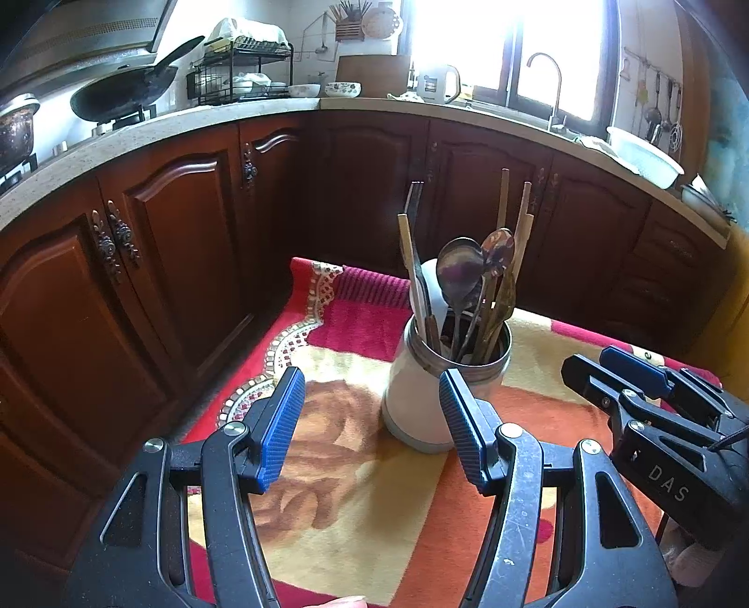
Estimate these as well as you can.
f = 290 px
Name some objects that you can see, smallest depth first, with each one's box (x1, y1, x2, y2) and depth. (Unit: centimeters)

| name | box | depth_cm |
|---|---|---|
| wooden chopstick | [397, 214, 427, 341] | 17.6 |
| wooden chopstick | [512, 182, 534, 282] | 20.0 |
| metal spoon | [455, 228, 515, 362] | 20.2 |
| metal spoon | [436, 237, 484, 361] | 20.5 |
| wooden chopstick | [471, 168, 510, 364] | 22.1 |
| white utensil container | [382, 317, 512, 453] | 22.9 |
| white electric kettle | [417, 65, 461, 104] | 95.5 |
| white bowl | [325, 82, 361, 98] | 95.8 |
| white bowl | [288, 84, 321, 98] | 100.8 |
| wooden cutting board | [336, 55, 411, 98] | 110.6 |

